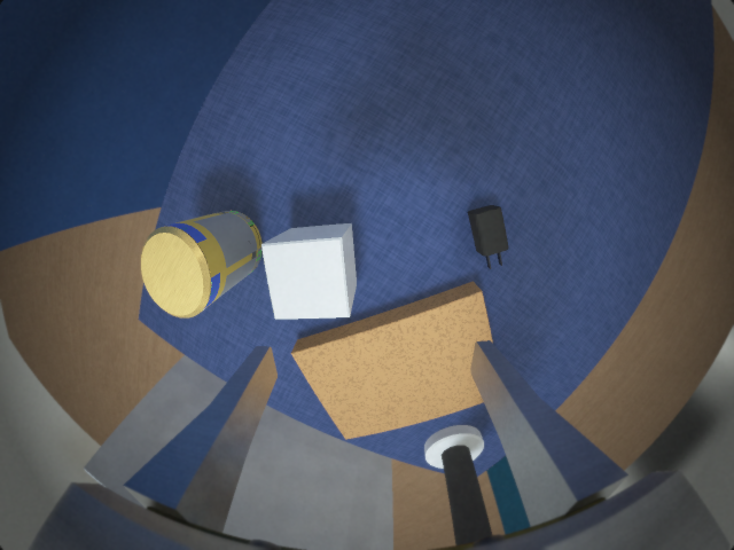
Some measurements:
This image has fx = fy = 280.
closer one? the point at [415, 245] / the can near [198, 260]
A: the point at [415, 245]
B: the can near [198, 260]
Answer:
B
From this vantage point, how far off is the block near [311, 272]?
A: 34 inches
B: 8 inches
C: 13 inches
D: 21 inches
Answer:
B
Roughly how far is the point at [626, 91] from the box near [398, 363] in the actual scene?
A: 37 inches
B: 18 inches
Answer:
B
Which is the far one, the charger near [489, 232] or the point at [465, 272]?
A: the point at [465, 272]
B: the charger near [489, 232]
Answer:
A
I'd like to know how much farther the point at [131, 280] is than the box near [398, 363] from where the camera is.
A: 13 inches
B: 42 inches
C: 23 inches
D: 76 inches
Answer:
B
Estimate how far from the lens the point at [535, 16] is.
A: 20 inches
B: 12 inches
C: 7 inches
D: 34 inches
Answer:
C
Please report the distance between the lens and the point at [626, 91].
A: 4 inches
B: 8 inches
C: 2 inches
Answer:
B
